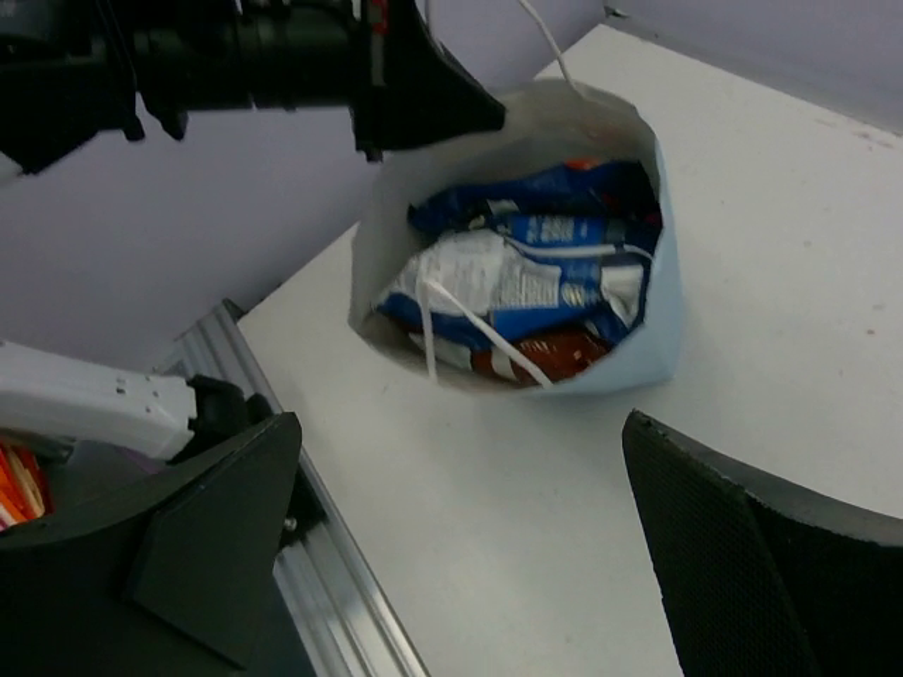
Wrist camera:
**Along the gripper's pointing direction, how far is the fingertip plane from the paper bag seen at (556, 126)?**
0.278 metres.

**Tell me the sideways distance I'd have to cover to line up with the paper bag.**
0.065 metres right or so.

